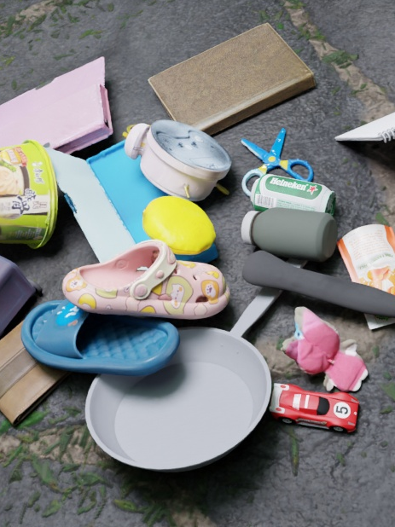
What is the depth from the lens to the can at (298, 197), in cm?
99.4
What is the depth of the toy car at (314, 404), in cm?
83.6
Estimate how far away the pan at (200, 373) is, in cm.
88.3
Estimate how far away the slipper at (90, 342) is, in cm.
89.6
